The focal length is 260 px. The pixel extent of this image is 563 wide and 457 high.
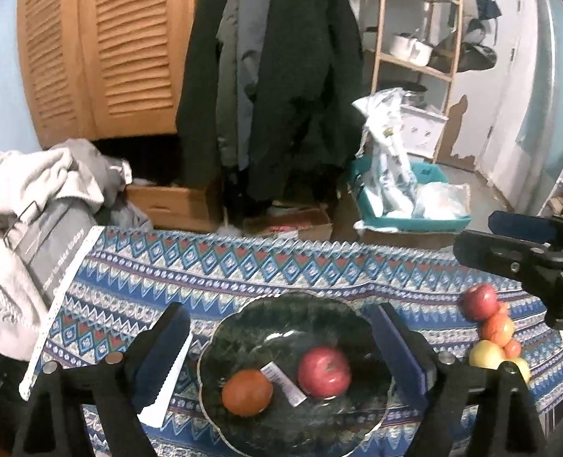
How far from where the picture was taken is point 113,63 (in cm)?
49.2

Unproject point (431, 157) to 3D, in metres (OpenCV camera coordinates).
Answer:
(0.540, -0.260, 0.782)

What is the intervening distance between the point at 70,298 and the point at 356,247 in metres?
0.538

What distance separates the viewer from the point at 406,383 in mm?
71

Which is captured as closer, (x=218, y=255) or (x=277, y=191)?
(x=218, y=255)

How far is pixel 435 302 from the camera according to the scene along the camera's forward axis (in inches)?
15.63

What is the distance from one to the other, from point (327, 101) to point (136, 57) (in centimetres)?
53.4

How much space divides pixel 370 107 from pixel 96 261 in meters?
0.654

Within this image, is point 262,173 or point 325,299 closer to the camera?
point 325,299

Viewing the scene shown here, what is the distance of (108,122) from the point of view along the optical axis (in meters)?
0.625

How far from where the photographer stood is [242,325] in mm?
340

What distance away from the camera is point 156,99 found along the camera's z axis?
0.589 m

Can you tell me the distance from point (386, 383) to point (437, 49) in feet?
3.476

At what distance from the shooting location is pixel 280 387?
29.7 cm

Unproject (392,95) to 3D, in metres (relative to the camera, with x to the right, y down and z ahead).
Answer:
(0.298, -0.360, 0.572)

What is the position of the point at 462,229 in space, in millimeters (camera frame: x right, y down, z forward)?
(534, -2, 616)

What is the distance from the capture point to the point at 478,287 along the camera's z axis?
1.183 ft

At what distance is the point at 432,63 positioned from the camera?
0.699 metres

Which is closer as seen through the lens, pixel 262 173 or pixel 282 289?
pixel 282 289

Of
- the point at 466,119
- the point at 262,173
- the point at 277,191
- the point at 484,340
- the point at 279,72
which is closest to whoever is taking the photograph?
the point at 484,340

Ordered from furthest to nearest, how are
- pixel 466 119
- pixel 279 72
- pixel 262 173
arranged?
1. pixel 466 119
2. pixel 262 173
3. pixel 279 72

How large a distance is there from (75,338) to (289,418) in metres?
0.357

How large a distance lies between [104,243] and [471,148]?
2212mm
